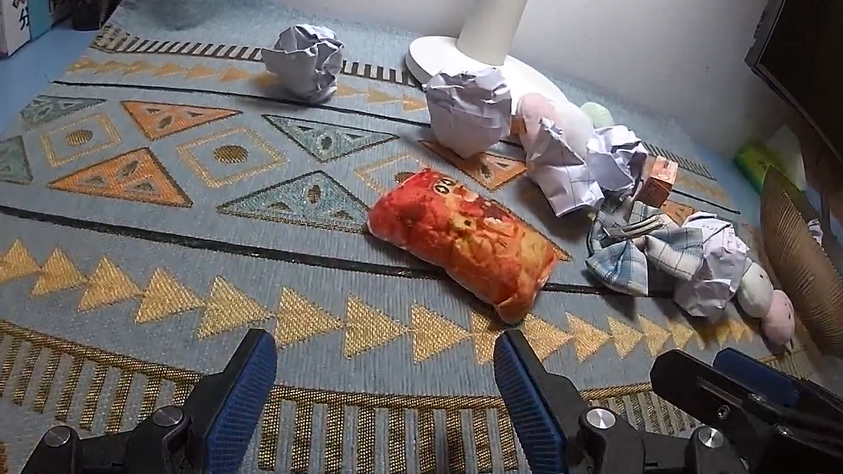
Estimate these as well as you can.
which direction in depth does the orange snack bag at column 431, row 214 travel to get to the white desk lamp: farther from the camera or closer to it? -> Farther.
In the image, should the orange snack bag at column 431, row 214 move up or down to reach the white desk lamp? -> Up.
